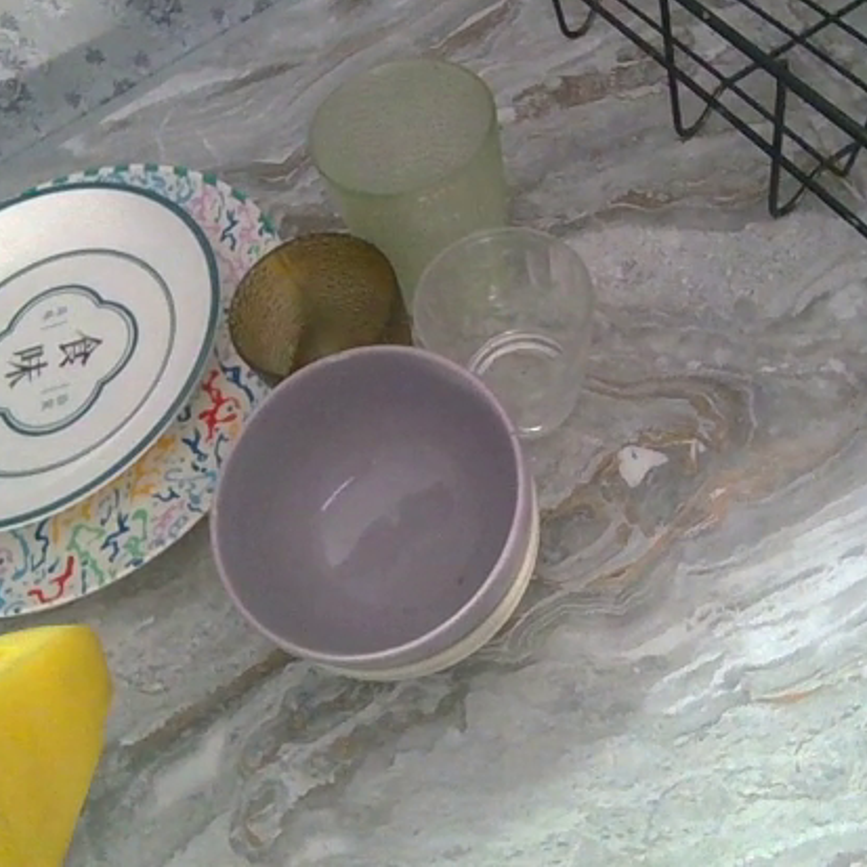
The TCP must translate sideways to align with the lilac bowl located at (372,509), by 58 millimetres to the left.
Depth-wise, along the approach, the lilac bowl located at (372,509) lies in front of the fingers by 212 millimetres.
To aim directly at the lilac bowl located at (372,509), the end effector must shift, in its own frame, down.
